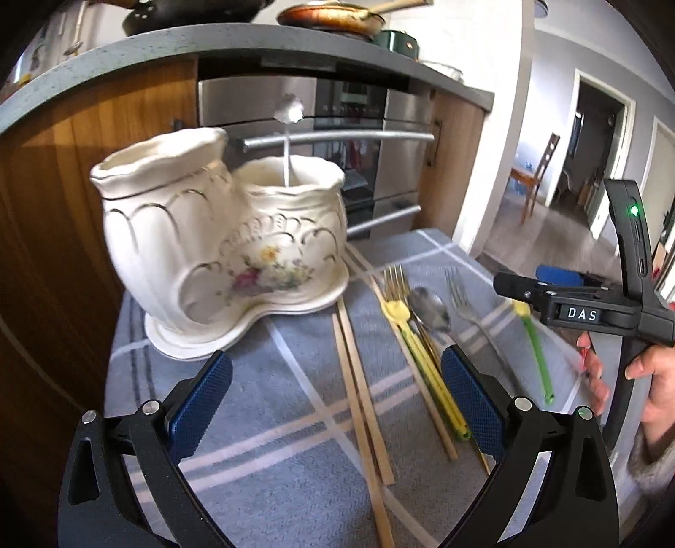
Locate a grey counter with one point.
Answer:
[127,59]

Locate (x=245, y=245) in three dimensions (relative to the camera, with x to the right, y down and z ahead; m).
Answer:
(-0.055, -0.020, 0.147)

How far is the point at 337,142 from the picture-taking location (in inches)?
18.13

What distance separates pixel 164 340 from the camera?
16.1 centimetres

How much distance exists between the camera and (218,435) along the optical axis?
136 mm

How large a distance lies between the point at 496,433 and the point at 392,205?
689mm

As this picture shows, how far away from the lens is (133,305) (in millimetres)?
207

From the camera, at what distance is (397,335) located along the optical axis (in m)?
0.215

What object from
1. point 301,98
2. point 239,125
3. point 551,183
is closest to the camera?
point 239,125

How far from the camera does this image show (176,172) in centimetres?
9.6

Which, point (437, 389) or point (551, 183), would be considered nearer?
point (437, 389)

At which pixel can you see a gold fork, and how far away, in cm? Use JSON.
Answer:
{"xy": [391, 279], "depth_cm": 27.2}

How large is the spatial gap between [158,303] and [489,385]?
0.544 ft

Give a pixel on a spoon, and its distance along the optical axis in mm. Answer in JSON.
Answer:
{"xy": [430, 310], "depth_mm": 238}

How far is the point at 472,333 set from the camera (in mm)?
221

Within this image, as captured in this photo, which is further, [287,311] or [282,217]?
[287,311]

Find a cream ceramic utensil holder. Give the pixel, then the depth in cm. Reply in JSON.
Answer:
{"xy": [220, 245], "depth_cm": 13.0}

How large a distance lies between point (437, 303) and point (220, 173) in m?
0.222

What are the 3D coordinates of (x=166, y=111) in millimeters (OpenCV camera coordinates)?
(-227, -222, 235)

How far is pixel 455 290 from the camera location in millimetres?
267

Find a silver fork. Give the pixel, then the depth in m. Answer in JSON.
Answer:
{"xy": [462, 302], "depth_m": 0.253}

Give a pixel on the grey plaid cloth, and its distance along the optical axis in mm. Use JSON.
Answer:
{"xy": [270, 422], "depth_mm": 150}

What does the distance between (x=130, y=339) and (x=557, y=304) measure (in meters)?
0.335
